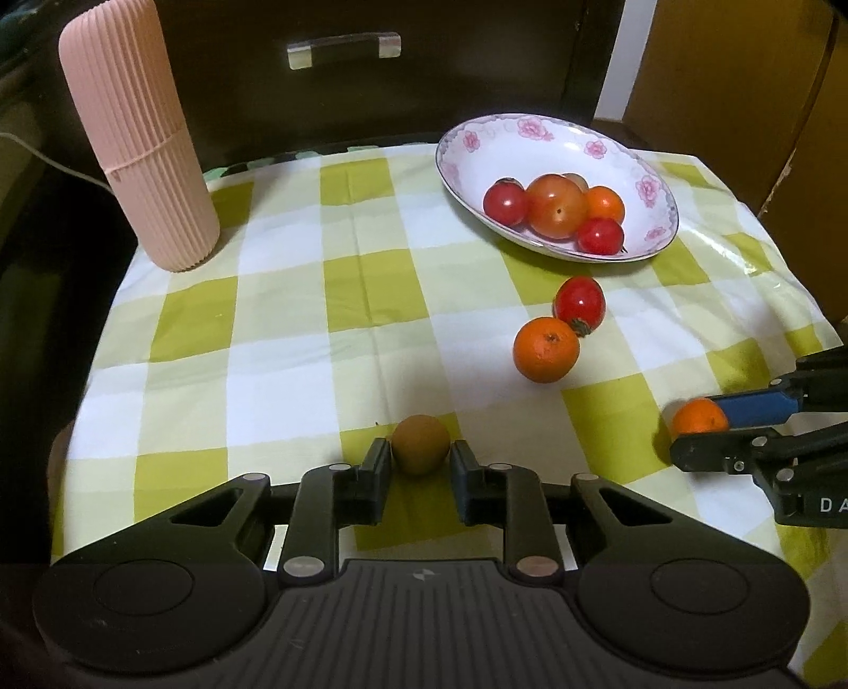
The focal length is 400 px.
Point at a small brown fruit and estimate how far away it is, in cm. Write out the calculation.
Location: (419, 443)
Edges: (412, 416), (430, 473)
Span in pixels = √((430 - 412)² + (473 - 416)²) = 60 px
Physical span ≈ 2.6 cm
Distance = focal length · physical span / span in pixels = 400 · 2.6 / 60 = 17.3 cm
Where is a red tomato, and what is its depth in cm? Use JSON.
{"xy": [579, 299], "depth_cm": 20.2}
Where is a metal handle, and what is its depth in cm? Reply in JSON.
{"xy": [343, 49], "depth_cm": 23.8}
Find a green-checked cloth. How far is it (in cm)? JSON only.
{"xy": [297, 317], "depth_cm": 21.6}
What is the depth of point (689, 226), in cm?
27.7
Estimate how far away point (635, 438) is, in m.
0.185
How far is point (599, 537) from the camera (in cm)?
6.9
